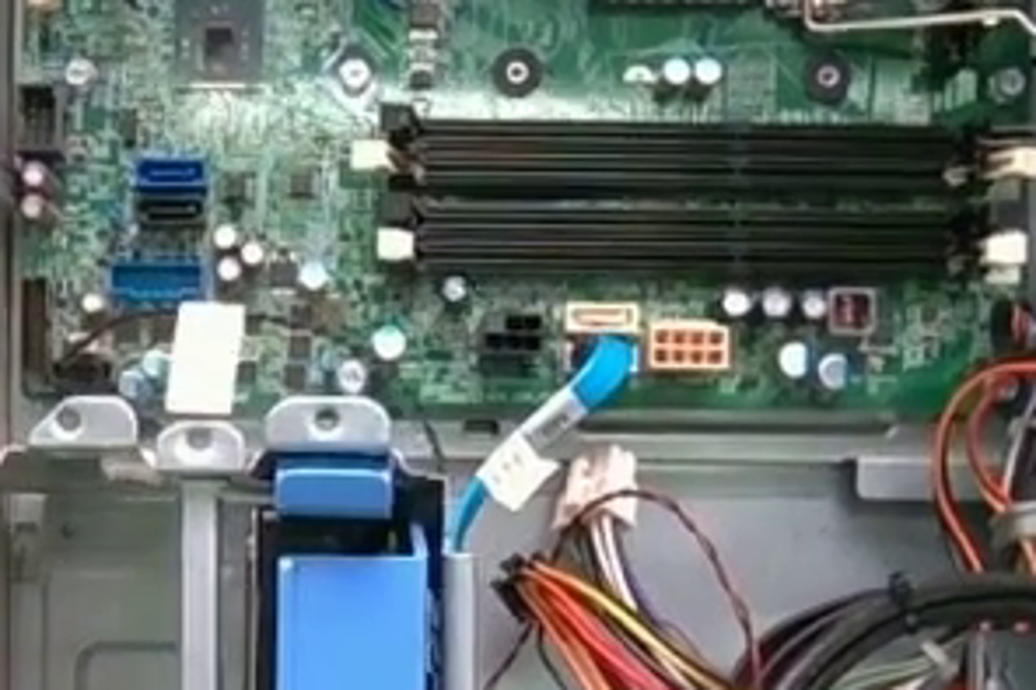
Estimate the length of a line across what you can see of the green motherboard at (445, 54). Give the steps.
Real span ≈ 24.4 cm
Opposite edges: (22, 54), (1030, 54)
Span in pixels = 1030 - 22 = 1008 px
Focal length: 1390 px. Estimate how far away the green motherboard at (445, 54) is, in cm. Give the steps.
Depth = focal length × real span / span in pixels = 1390 × 24.4 / 1008 = 33.6 cm
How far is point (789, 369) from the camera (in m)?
0.329
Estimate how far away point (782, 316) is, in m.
0.328
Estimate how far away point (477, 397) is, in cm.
33.6
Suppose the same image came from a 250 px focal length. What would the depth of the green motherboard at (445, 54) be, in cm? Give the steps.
Depth = focal length × real span / span in pixels = 250 × 24.4 / 1008 = 6.1 cm
